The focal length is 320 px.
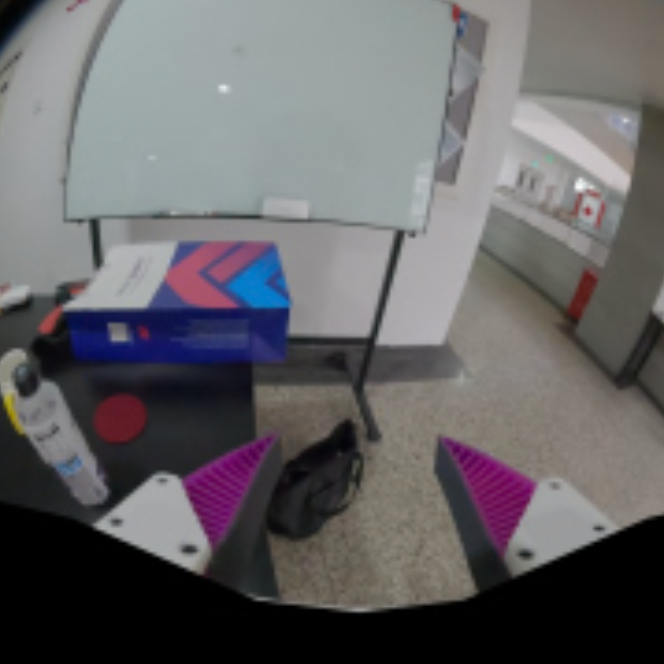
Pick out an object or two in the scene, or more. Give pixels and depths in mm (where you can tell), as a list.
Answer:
- blue box (176, 306): 461 mm
- black bag (317, 480): 962 mm
- large whiteboard (261, 98): 712 mm
- corridor (532, 332): 2563 mm
- clear plastic bottle (57, 435)

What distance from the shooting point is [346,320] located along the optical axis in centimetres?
168.5

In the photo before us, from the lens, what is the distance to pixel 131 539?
0.204 ft

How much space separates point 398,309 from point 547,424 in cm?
117.1

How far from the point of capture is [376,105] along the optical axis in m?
0.777

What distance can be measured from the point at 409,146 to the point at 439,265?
2.798 ft

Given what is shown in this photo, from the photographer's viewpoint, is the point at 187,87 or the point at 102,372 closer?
the point at 102,372

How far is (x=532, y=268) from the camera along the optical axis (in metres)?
3.652

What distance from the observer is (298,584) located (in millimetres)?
816

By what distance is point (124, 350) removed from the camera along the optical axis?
47.1 centimetres

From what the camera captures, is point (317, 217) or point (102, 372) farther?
point (317, 217)

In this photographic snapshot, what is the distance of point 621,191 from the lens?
2.314 m

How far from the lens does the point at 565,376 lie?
203.7cm

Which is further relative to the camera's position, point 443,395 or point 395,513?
point 443,395

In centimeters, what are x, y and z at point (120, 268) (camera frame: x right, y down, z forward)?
(-44.0, -12.3, 55.4)

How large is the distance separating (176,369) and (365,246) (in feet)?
3.713

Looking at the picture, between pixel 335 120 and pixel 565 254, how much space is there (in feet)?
12.004

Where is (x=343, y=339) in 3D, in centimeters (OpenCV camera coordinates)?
(4.5, 3.0, 133.0)
